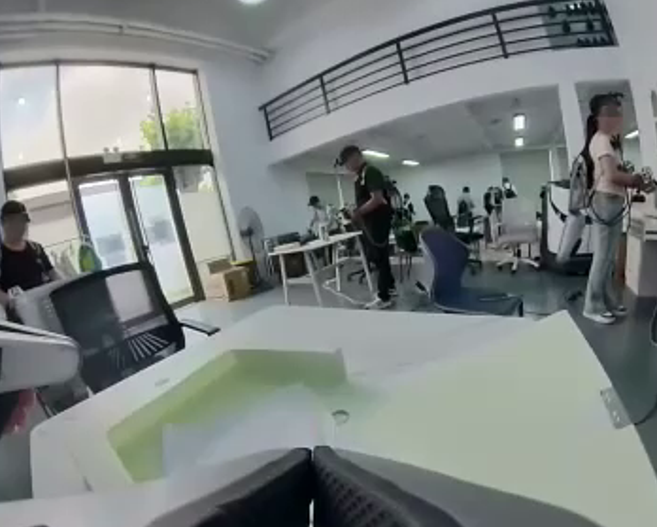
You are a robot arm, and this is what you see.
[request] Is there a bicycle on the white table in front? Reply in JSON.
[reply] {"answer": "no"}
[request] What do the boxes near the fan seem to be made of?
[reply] Cardboard
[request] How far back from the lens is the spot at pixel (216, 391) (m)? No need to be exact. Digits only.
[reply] 0.4
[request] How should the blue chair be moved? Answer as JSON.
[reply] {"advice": "Grip it firmly by the backrest and move it slowly, keeping clear of people and cables."}
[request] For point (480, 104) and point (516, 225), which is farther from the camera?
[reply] point (480, 104)
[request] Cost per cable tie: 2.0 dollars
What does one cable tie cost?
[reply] 2.0 dollars
